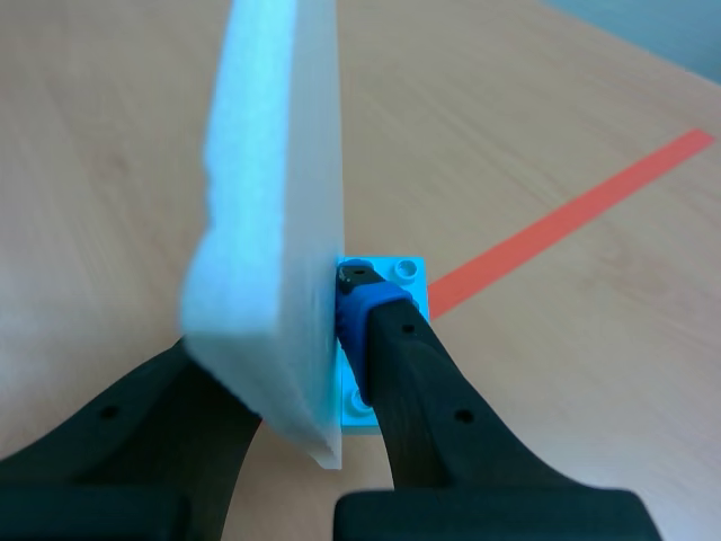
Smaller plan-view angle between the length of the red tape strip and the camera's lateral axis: 34°
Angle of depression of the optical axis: 52°
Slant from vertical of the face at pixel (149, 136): 90°
